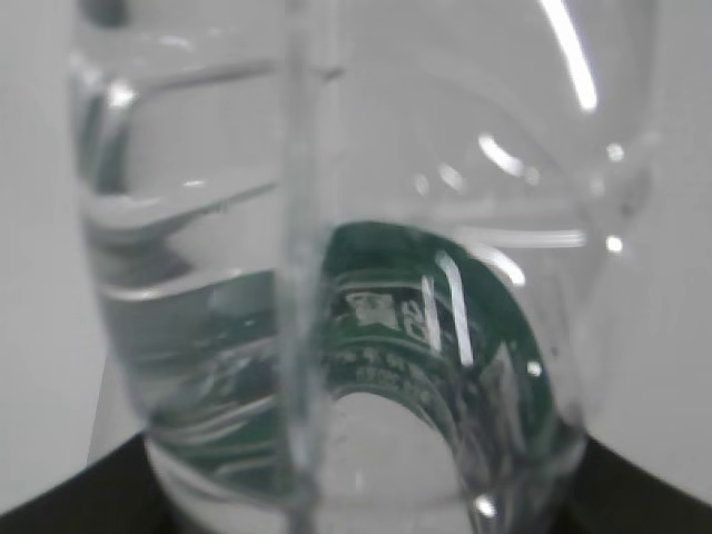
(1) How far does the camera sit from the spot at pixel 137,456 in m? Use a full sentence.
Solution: The camera is separated from the spot at pixel 137,456 by 0.075 m.
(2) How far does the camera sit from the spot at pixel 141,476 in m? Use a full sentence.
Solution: The camera is separated from the spot at pixel 141,476 by 0.070 m.
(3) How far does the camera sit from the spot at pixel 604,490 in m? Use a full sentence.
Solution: The camera is separated from the spot at pixel 604,490 by 0.066 m.
